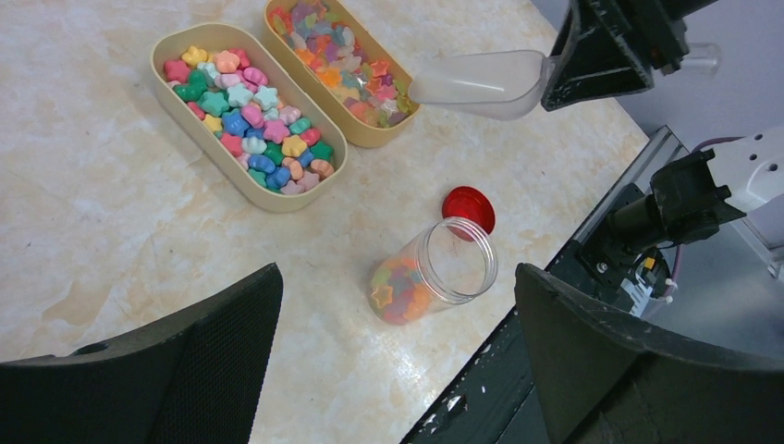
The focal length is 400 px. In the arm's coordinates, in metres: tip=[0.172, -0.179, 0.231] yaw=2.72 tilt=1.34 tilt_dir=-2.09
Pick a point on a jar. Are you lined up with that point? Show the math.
Jar: at (439, 272)
Where the gripper would land if it went straight down: (298, 352)
Error right in the picture ≈ 0.079 m
Error up in the picture ≈ 0.046 m
Picture right, in the arm's axes = (cos(yaw), sin(yaw)) = (cos(2.72), sin(2.72)) = (-0.912, 0.409)
Picture up, in the arm's axes = (-sin(yaw), cos(yaw)) = (-0.409, -0.912)
Move = error right × picture right + error up × picture up = 0.079 × (-0.912, 0.409) + 0.046 × (-0.409, -0.912) = (-0.091, -0.010) m
Goal = tip + move = (0.172, -0.179) + (-0.091, -0.010) = (0.081, -0.189) m
Distance to move = √((-0.091)² + (-0.010)²) = 0.092 m
Lined up (within 0.02 m)? 0.092 ≥ 0.02, so no
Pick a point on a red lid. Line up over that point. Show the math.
Red lid: at (466, 203)
Where the gripper would land if it went straight down: (298, 352)
Error right in the picture ≈ 0.172 m
Error up in the picture ≈ 0.174 m
Picture right, in the arm's axes = (cos(yaw), sin(yaw)) = (cos(2.72), sin(2.72)) = (-0.912, 0.409)
Picture up, in the arm's axes = (-sin(yaw), cos(yaw)) = (-0.409, -0.912)
Move = error right × picture right + error up × picture up = 0.172 × (-0.912, 0.409) + 0.174 × (-0.409, -0.912) = (-0.228, -0.088) m
Goal = tip + move = (0.172, -0.179) + (-0.228, -0.088) = (-0.056, -0.267) m
Distance to move = √((-0.228)² + (-0.088)²) = 0.244 m
Lined up to begin with (within 0.02 m)? 0.244 ≥ 0.02, so no
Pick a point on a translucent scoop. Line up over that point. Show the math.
Translucent scoop: at (491, 83)
Where the gripper would land if it went straight down: (298, 352)
Error right in the picture ≈ 0.104 m
Error up in the picture ≈ 0.190 m
Picture right, in the arm's axes = (cos(yaw), sin(yaw)) = (cos(2.72), sin(2.72)) = (-0.912, 0.409)
Picture up, in the arm's axes = (-sin(yaw), cos(yaw)) = (-0.409, -0.912)
Move = error right × picture right + error up × picture up = 0.104 × (-0.912, 0.409) + 0.190 × (-0.409, -0.912) = (-0.173, -0.131) m
Goal = tip + move = (0.172, -0.179) + (-0.173, -0.131) = (-0.001, -0.310) m
Distance to move = √((-0.173)² + (-0.131)²) = 0.217 m
Lined up to begin with (within 0.02 m)? 0.217 ≥ 0.02, so no
